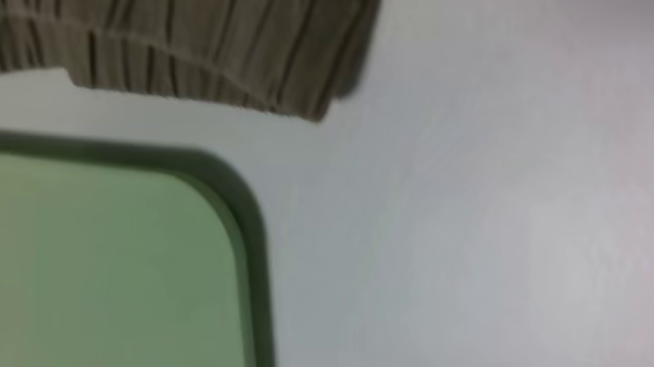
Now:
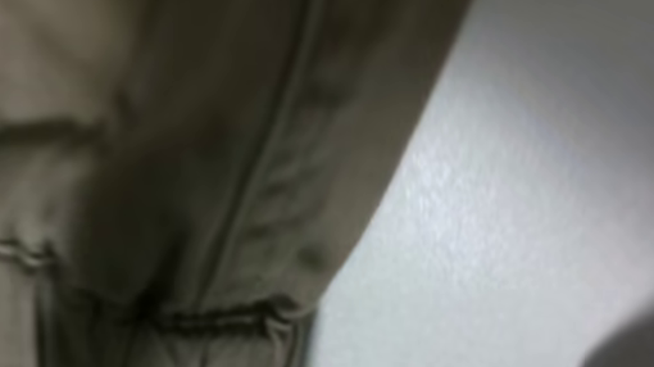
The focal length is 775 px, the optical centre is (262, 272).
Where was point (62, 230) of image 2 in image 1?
out of view
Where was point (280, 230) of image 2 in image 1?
out of view
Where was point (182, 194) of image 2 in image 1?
out of view
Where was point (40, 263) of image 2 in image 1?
out of view
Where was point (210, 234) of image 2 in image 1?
out of view
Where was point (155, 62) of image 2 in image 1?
out of view
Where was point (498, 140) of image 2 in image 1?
out of view
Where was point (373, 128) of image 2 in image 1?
out of view
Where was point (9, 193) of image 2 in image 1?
out of view
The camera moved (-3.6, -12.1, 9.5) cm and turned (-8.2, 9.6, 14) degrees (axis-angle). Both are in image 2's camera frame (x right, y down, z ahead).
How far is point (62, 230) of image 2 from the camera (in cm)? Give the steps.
In image 1: out of view, so can't triangulate
Estimated depth ~ 11.3 cm
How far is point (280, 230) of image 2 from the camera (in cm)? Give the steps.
In image 1: out of view, so can't triangulate
Estimated depth ~ 10.8 cm
